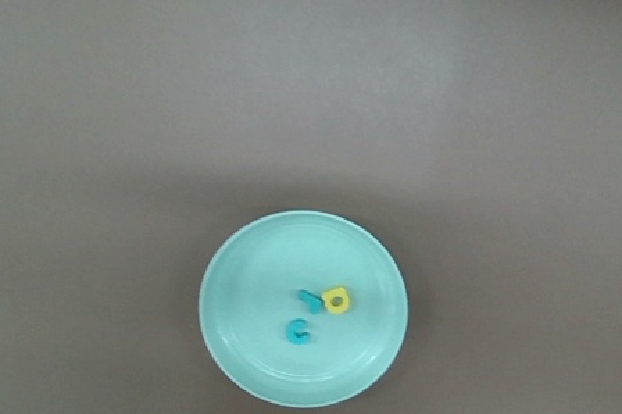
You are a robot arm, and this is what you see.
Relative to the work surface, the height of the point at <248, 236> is 18 millimetres.
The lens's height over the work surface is 511 millimetres.
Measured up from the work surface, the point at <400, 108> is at 0 millimetres.
